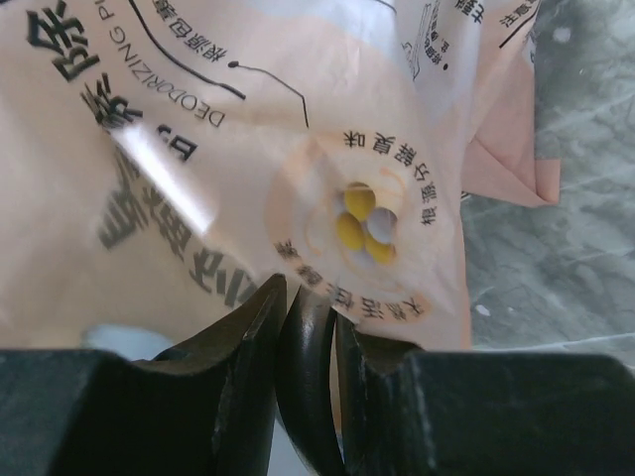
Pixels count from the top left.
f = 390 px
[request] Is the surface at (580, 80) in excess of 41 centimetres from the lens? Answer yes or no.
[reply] No
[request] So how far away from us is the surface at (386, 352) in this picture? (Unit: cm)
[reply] 7.6 centimetres
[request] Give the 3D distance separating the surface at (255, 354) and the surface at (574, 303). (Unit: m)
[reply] 0.176 metres
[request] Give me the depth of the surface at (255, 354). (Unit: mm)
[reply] 87 millimetres
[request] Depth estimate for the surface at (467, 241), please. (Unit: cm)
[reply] 21.9 centimetres
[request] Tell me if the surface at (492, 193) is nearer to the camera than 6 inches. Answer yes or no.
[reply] No
